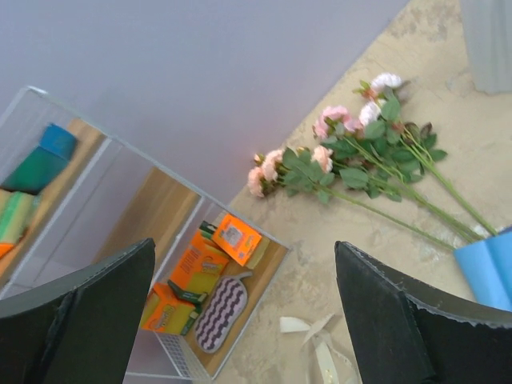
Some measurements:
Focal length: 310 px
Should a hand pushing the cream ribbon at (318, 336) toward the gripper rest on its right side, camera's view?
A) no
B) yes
B
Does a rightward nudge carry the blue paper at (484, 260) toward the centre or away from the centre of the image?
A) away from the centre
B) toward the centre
A
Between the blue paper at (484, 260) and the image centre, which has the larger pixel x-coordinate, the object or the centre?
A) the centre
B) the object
B
